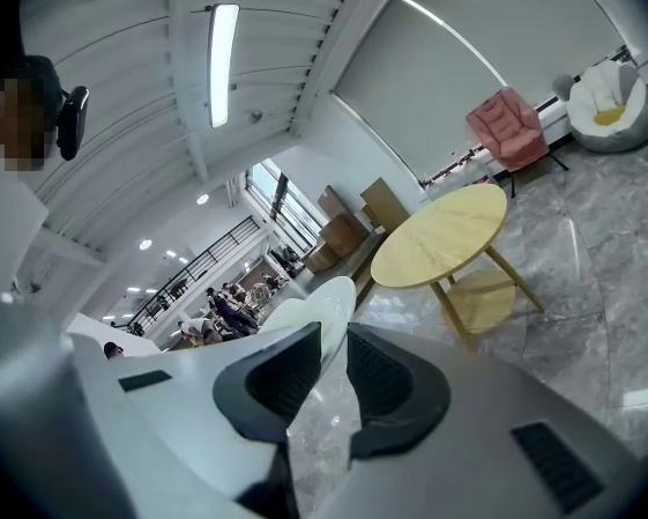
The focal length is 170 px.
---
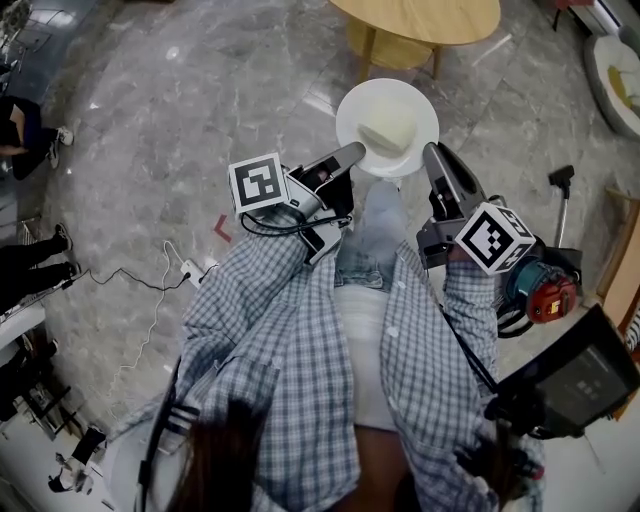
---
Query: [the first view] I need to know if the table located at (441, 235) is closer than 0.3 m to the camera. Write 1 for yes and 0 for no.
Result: 0
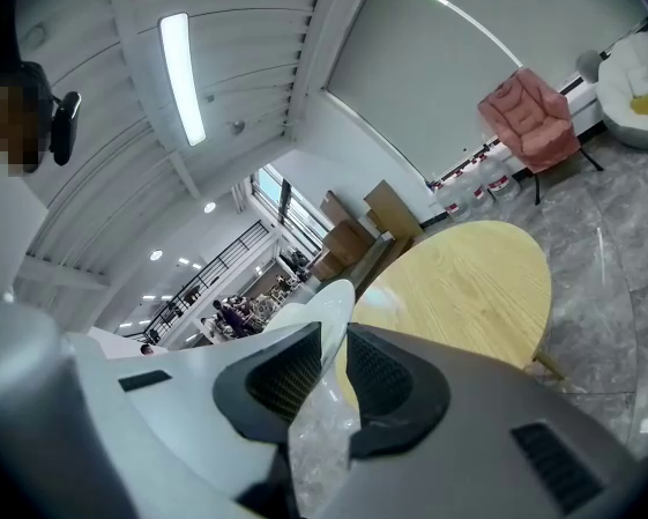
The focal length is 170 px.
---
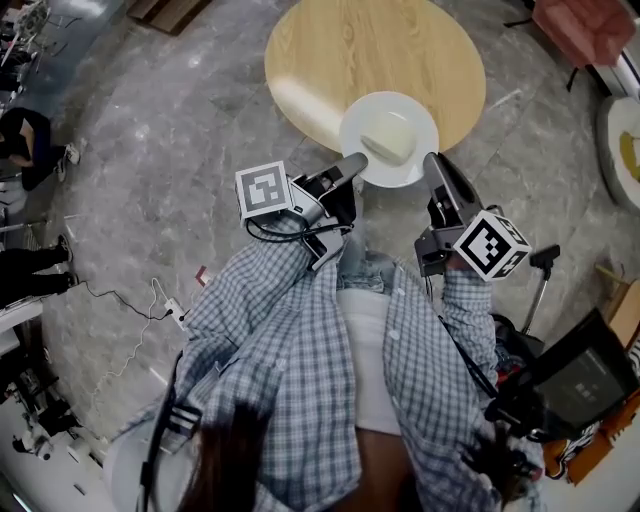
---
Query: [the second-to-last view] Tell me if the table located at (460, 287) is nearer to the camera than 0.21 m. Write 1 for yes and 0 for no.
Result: 0
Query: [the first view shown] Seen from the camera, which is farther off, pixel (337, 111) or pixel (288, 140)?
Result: Pixel (288, 140)
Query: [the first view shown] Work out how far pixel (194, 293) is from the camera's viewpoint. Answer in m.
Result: 5.73 m
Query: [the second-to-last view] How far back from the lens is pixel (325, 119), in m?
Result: 2.02 m
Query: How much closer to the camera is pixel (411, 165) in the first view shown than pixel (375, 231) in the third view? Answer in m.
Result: 0.87 m
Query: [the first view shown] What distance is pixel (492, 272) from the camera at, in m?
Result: 0.62 m
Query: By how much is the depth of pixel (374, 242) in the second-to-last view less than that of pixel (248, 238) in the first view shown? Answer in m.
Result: 2.95 m
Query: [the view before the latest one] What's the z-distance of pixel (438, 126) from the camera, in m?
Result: 1.32 m
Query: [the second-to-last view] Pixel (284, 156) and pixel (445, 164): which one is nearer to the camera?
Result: Pixel (445, 164)
